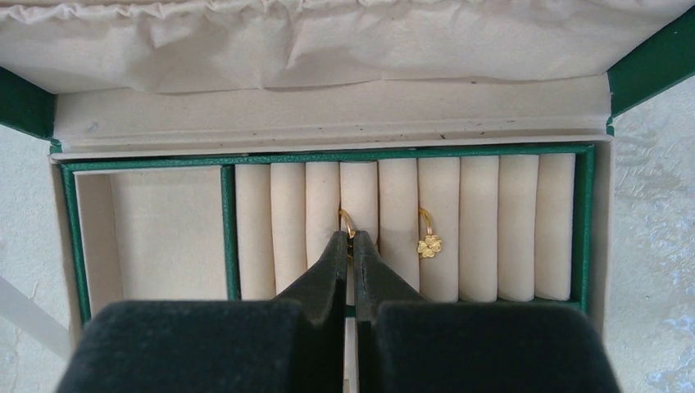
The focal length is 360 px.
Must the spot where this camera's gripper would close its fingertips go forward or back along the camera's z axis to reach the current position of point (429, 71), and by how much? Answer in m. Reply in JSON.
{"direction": "back", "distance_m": 0.026}

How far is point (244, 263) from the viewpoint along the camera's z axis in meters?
0.149

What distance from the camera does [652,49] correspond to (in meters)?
0.116

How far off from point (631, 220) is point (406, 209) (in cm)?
14.8

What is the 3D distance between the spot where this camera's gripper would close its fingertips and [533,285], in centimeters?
8.1

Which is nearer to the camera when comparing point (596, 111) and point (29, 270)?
point (596, 111)

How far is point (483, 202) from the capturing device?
0.146 meters

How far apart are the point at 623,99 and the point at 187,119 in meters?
0.166

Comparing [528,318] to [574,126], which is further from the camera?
[574,126]

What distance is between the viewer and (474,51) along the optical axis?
11.0cm

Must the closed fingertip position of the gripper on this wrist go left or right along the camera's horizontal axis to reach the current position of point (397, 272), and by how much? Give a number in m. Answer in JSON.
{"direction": "right", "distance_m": 0.020}

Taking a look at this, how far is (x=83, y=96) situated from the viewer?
139 millimetres

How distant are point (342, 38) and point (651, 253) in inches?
8.53

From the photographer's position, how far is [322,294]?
8.2cm

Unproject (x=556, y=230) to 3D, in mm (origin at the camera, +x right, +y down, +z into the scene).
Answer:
(84, 12, 146)

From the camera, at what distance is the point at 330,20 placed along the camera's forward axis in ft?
0.306

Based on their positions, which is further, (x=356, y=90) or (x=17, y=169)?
(x=17, y=169)

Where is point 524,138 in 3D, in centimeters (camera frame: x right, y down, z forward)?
(6.5, -2.5, 13.6)

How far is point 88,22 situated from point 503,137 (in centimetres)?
13.7

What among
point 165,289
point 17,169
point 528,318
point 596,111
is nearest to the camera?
point 528,318

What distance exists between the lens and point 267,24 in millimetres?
94

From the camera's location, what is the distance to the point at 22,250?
0.208m

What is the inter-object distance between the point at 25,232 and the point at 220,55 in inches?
7.48

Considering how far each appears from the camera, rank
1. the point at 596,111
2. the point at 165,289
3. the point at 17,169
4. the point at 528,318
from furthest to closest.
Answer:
1. the point at 17,169
2. the point at 165,289
3. the point at 596,111
4. the point at 528,318

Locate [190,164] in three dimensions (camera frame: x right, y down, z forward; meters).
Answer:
(-0.066, -0.015, 0.142)

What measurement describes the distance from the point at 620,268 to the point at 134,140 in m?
0.258

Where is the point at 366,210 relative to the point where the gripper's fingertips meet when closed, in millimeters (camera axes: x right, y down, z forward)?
(7, -12, -3)
